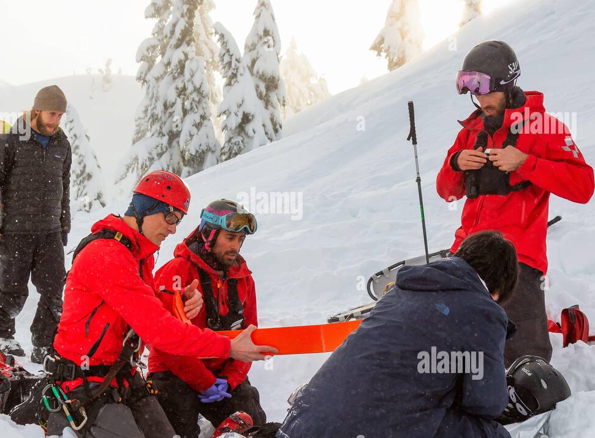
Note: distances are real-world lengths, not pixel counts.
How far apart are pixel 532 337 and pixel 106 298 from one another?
256 cm

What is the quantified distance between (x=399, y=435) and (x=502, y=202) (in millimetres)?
2034

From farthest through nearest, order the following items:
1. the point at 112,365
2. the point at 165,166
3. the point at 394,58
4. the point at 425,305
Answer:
the point at 394,58, the point at 165,166, the point at 112,365, the point at 425,305

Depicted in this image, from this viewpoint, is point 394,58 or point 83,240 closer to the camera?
point 83,240

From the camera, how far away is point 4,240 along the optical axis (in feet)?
18.4

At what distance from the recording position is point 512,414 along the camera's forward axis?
3210mm

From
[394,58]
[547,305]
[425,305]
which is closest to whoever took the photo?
[425,305]

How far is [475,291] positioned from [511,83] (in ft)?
6.34

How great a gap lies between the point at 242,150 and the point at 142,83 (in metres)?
5.18

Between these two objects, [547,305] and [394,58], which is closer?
[547,305]

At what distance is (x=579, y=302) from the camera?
16.8ft

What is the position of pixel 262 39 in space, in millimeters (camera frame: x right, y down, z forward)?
(-1405, -7151, 24594)

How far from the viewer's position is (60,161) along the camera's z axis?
580 cm

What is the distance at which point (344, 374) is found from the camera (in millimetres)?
2486

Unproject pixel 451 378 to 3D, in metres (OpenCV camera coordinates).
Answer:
(0.61, 0.63, 2.43)

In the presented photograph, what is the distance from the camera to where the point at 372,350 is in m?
2.45

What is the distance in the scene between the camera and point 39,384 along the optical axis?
3773 millimetres

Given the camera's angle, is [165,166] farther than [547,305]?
Yes

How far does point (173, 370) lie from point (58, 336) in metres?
0.98

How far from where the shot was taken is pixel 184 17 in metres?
21.7

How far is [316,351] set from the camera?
379cm

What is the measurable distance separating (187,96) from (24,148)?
55.5 feet

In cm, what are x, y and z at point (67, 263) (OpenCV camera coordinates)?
(-395, 76, 1035)
